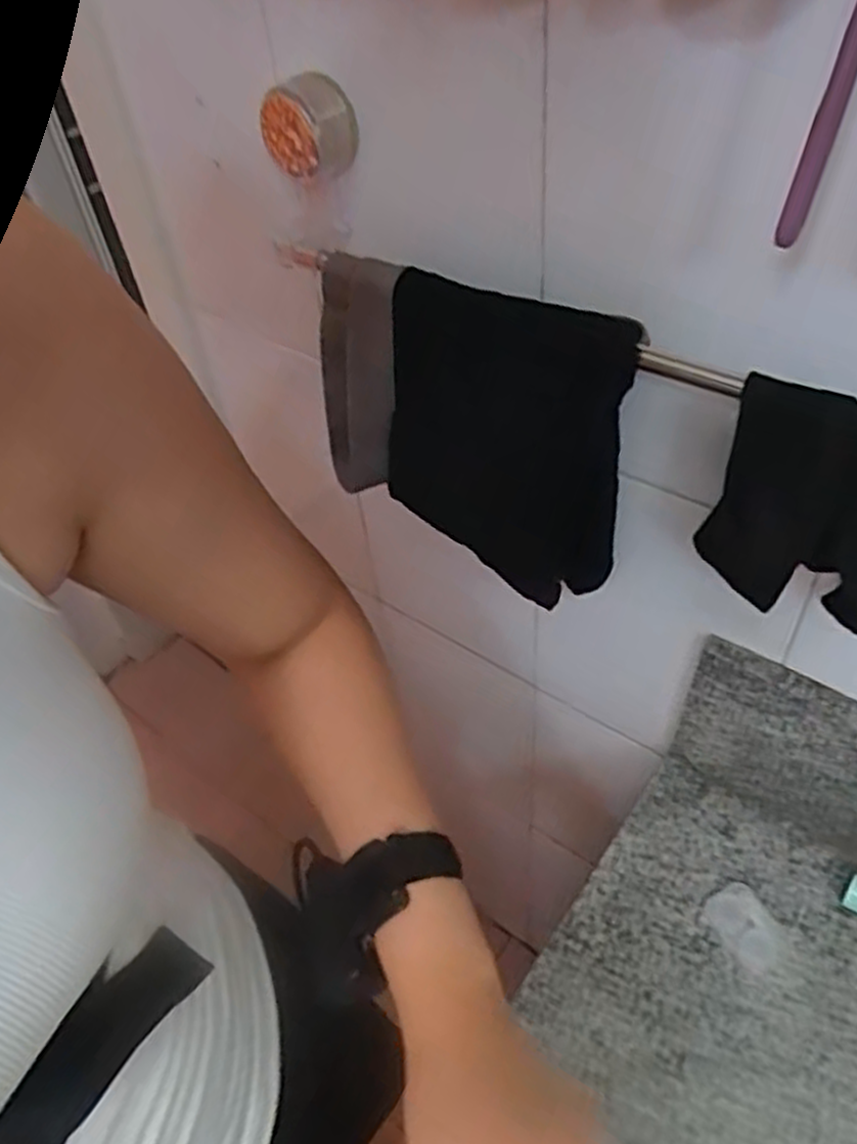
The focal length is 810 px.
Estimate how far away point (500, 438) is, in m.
0.500
